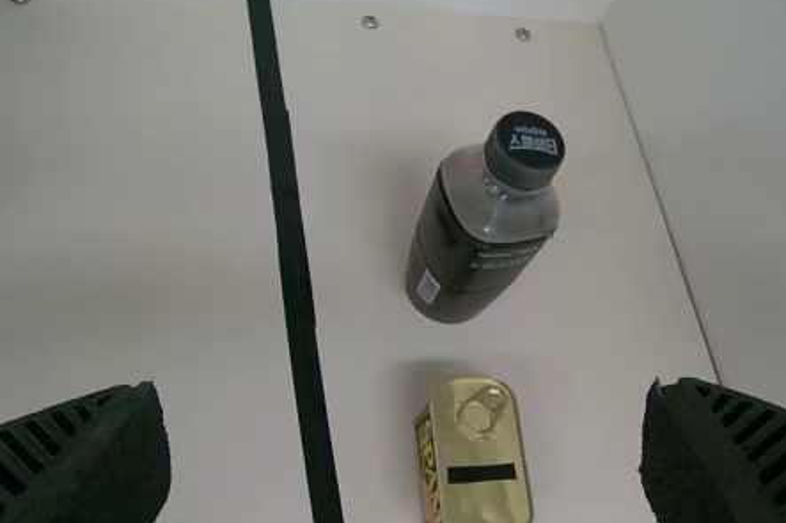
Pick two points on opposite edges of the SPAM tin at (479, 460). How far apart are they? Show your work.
Real span: about 6.2 cm
Edges: (421, 469), (523, 454)
Span in the image = sqrt((523 - 421)^2 + (469 - 454)^2) = 103 px
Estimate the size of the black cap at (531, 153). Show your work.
Real span: about 3.9 cm
Edges: (490, 133), (558, 167)
Span in the image = sqrt((558 - 490)^2 + (167 - 133)^2) = 76 px
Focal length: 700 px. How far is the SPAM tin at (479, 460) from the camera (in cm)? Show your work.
Depth = focal length * real span / span in the image = 700 * 6.2 / 103 = 42.1 cm
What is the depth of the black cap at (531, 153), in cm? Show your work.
Depth = focal length * real span / span in the image = 700 * 3.9 / 76 = 35.9 cm
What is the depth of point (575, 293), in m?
0.535
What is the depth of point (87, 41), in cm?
49.8
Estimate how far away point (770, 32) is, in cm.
47.2
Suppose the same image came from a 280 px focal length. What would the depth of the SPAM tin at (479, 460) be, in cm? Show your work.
Depth = focal length * real span / span in the image = 280 * 6.2 / 103 = 16.9 cm
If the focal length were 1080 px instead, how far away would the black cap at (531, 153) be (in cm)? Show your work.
Depth = focal length * real span / span in the image = 1080 * 3.9 / 76 = 55.4 cm
